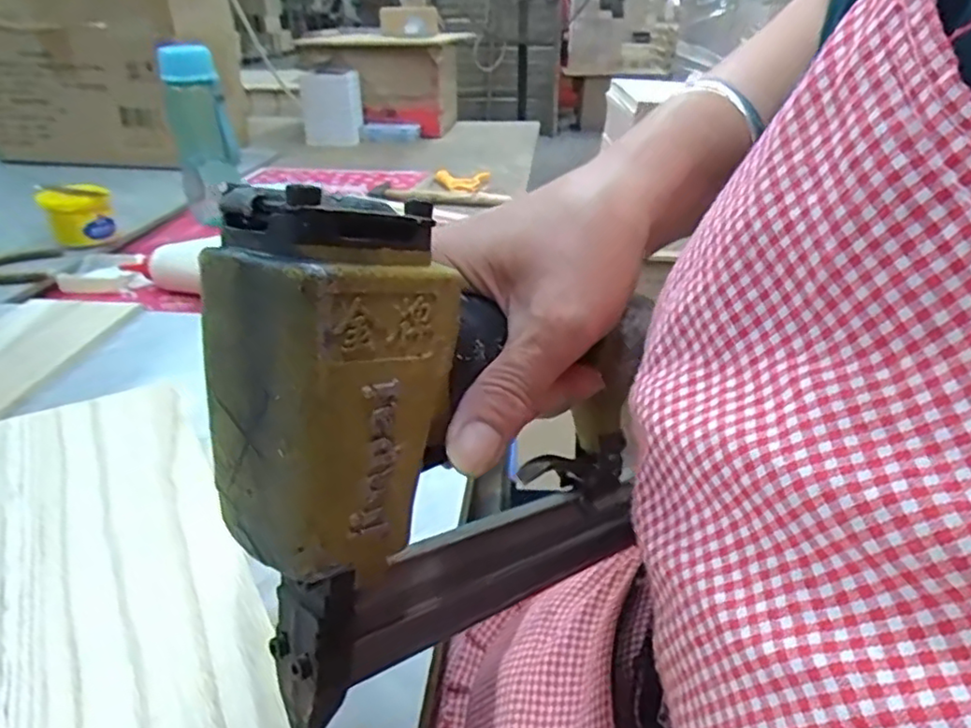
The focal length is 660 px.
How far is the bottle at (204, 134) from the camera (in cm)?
94.7
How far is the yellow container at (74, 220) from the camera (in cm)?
83.5
